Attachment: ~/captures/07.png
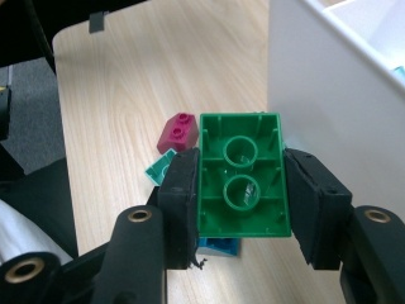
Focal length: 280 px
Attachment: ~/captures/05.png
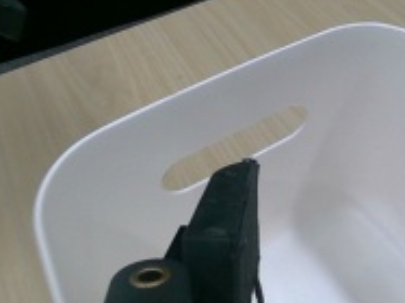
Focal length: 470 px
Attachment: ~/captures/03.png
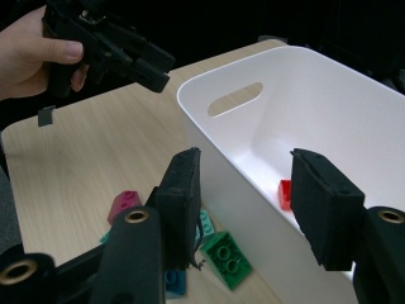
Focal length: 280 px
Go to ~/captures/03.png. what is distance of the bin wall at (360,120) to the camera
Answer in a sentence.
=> I'd estimate 293mm.
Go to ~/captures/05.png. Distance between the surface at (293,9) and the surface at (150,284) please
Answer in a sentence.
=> They're about 442mm apart.
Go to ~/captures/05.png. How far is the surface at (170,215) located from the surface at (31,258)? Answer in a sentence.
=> I get 138mm.
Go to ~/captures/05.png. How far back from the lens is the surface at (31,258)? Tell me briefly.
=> 339mm or so.
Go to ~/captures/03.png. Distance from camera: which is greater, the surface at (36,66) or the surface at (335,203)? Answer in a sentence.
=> The surface at (36,66) sits farther back.
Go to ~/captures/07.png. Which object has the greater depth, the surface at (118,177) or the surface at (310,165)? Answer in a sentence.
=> The surface at (118,177) is more distant.
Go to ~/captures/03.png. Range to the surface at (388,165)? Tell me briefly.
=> 285mm or so.
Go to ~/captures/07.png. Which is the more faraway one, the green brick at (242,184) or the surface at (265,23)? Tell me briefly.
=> The surface at (265,23), I'd say.
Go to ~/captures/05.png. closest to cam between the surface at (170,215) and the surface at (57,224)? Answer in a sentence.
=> The surface at (57,224) is the nearer one.
